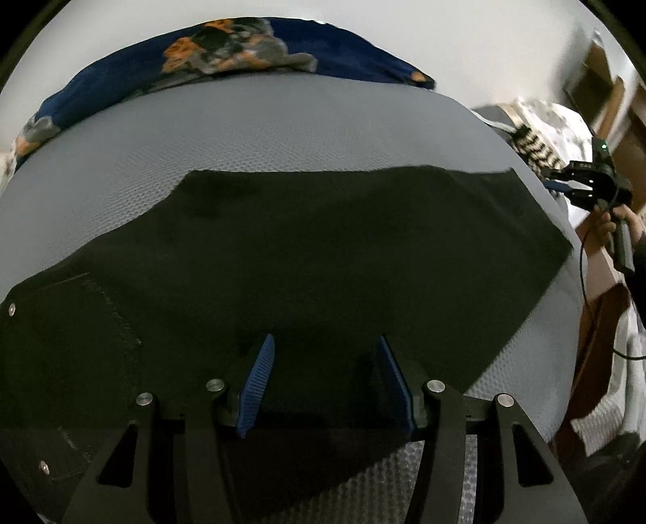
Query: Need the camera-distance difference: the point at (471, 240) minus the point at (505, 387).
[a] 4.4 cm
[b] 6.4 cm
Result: b
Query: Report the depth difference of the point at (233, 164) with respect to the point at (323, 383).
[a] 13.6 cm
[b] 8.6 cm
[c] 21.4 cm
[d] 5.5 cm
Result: b
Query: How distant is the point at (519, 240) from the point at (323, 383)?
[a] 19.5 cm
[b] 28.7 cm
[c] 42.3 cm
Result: b
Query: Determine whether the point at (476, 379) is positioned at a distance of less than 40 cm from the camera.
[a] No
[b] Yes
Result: b
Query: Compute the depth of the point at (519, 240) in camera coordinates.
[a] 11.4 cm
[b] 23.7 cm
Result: b
